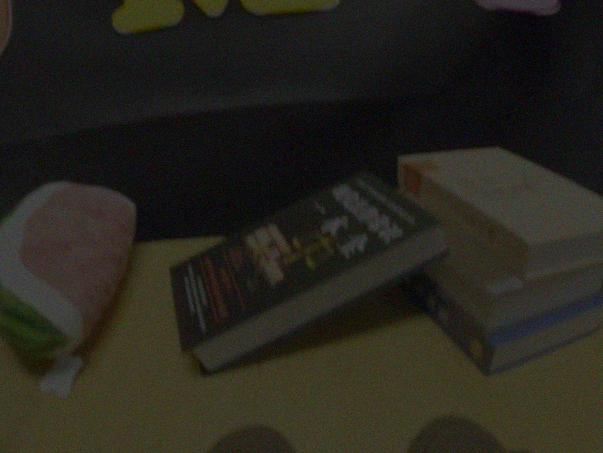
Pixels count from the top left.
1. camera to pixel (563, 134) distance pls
76.5 cm
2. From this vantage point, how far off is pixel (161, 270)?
62.2 cm
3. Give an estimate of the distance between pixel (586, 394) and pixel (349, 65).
60.0 cm
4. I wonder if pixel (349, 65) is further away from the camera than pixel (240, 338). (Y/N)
Y
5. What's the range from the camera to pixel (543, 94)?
73.6 cm
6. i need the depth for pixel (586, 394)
32.8 cm
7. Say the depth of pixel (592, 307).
39.4 cm
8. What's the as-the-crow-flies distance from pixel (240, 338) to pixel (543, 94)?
70.0 cm
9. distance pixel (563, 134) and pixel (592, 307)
50.5 cm
